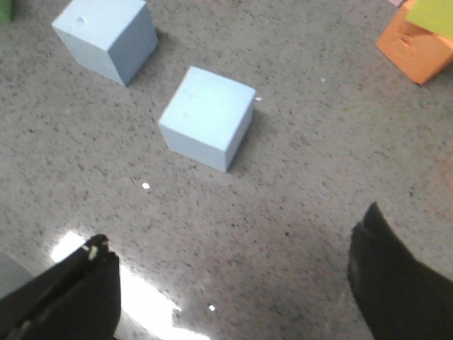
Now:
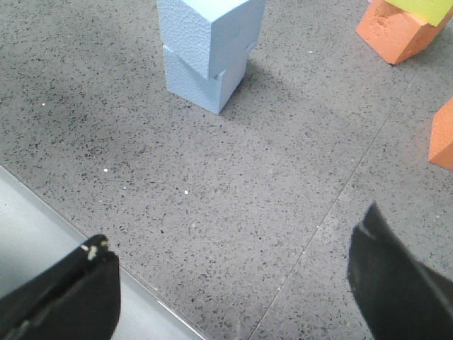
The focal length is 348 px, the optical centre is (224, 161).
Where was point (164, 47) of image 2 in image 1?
[159, 120]
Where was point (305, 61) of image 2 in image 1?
[318, 92]
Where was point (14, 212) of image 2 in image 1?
hidden
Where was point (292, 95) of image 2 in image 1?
[306, 137]
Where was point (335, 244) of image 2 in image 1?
hidden
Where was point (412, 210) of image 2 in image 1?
[445, 266]
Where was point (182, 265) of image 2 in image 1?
out of view
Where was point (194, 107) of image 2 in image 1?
[199, 166]
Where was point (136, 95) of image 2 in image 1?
[137, 160]
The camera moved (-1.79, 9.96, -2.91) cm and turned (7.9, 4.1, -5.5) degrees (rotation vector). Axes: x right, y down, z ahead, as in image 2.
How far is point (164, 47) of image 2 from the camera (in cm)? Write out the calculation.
Match in image 1: (159, 120)
Lens distortion: small
Without the rotation = (159, 120) rotated by (-7.9, -4.1, 5.5) degrees = (135, 161)
Disparity in y = 161 - 47 = 114 px
Pixels from centre = 161 - 161 = 0 px
Depth = (focal length * move down - pixels from centre * move ahead) / disparity = (348 * 9.96 - 0 * (-2.91)) / 114 = (3466.08 - 0) / 114 = 3466.08 / 114 = 30.4 cm
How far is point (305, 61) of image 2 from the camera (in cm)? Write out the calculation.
Match in image 1: (318, 92)
Lens distortion: small
Without the rotation = (318, 92) rotated by (-7.9, -4.1, 5.5) degrees = (294, 149)
Disparity in y = 149 - 61 = 88 px
Pixels from centre = 149 - 161 = -12 px
Depth = (focal length * move down - pixels from centre * move ahead) / disparity = (348 * 9.96 - (-12) * (-2.91)) / 88 = (3466.08 - 34.92) / 88 = 3431.16 / 88 = 39.0 cm
